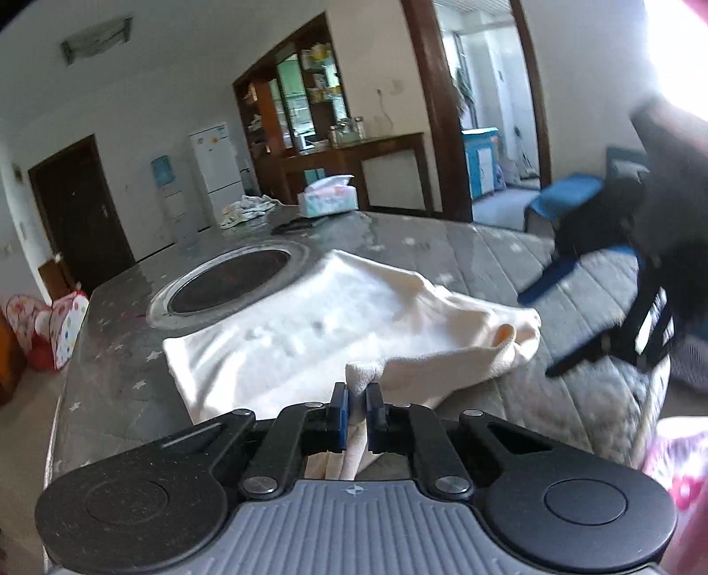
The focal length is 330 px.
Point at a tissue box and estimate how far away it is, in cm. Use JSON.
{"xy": [330, 194], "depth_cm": 69.8}
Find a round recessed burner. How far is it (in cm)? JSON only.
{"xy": [237, 276], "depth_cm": 54.4}
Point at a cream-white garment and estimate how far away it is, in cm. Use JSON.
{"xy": [357, 320], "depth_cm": 32.6}
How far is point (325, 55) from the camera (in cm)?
229.6
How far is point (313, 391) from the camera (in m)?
0.23
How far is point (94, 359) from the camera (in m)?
0.39
